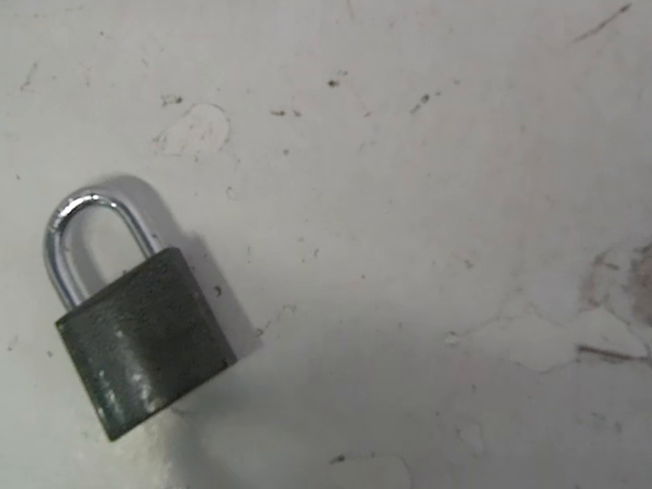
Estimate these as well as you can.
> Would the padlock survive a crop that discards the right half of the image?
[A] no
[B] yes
B
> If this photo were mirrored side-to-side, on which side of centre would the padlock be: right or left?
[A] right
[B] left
A
